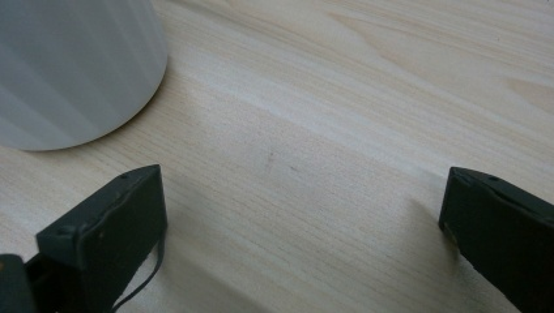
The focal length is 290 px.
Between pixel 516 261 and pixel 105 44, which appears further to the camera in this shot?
pixel 105 44

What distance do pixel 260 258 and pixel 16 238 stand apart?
0.279ft

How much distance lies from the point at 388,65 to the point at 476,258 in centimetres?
9.0

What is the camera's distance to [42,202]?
0.338 ft

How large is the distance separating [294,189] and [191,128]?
0.049 meters

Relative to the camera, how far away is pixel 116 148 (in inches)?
4.44

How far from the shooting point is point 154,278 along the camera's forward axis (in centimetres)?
9.1

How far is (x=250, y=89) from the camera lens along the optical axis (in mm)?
125

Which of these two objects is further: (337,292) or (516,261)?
(337,292)

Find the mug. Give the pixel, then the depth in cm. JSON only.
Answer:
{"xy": [72, 64], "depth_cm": 8.4}

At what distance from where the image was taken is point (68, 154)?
11.2cm

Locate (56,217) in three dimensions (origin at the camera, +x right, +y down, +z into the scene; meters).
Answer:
(-0.078, 0.022, 0.100)

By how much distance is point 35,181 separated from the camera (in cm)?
10.7

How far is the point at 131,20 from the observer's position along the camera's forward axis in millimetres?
95

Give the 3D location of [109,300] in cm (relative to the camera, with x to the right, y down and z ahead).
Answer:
(-3.6, 3.1, 6.0)

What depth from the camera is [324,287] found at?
0.090m

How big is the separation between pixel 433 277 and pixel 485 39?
0.393 ft

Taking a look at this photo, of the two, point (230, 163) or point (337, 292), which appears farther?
point (230, 163)
